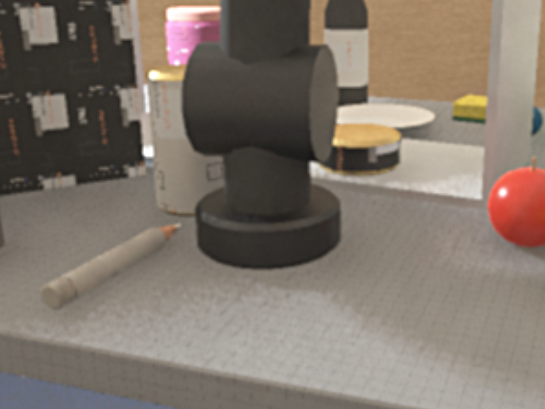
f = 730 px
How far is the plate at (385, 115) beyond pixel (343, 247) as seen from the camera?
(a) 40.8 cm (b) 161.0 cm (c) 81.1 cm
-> a
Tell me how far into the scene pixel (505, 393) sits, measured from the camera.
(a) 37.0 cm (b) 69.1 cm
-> a
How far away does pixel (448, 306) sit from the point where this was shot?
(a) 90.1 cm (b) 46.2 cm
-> b
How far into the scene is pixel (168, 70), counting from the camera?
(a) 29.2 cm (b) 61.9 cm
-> b
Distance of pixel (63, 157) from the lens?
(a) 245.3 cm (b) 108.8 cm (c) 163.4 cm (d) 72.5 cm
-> d
